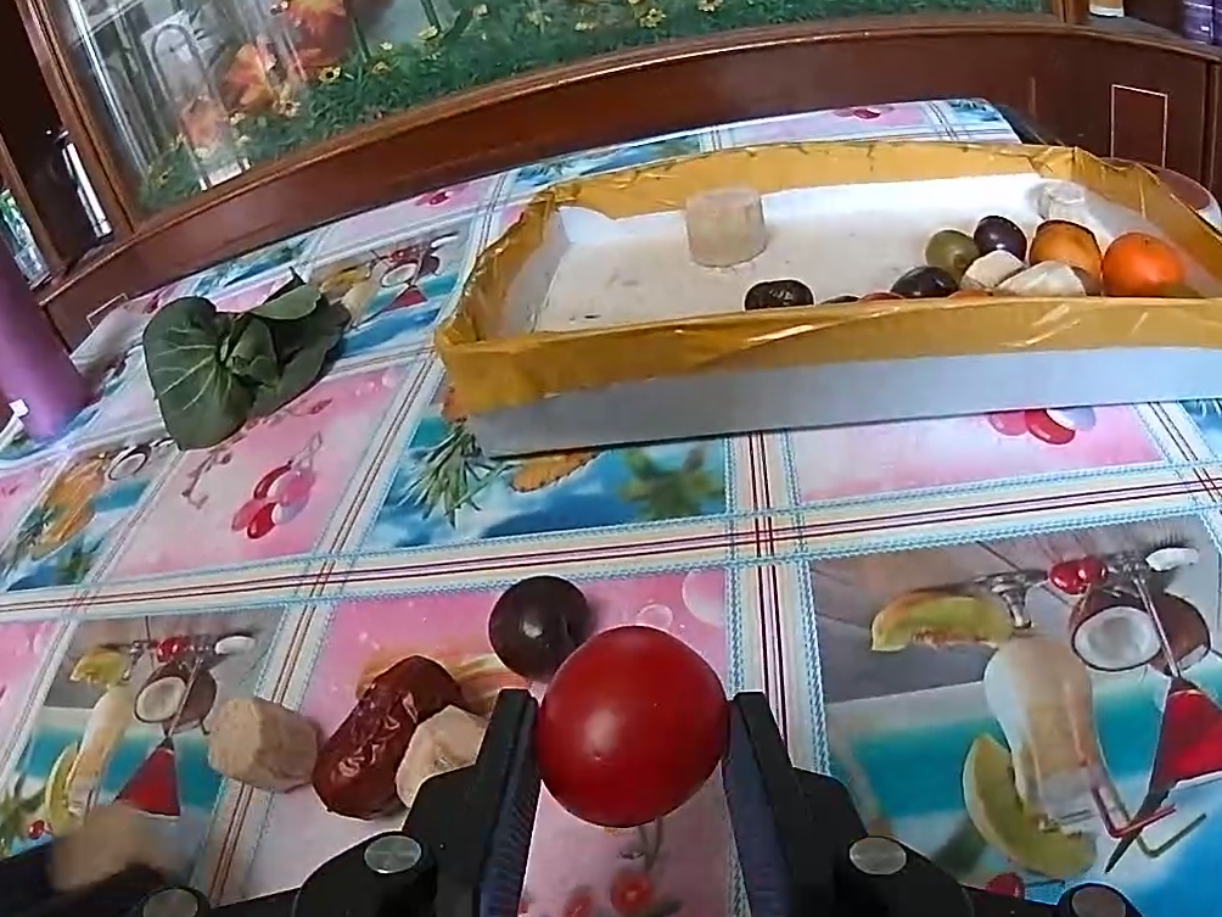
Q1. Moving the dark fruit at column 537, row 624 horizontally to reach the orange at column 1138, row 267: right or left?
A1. right

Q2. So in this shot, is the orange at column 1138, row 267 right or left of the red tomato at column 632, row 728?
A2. right

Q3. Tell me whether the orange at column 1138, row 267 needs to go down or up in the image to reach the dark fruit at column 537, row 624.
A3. down

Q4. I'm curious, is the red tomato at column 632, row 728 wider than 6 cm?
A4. No

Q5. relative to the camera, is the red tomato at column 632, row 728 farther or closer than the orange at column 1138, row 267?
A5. closer

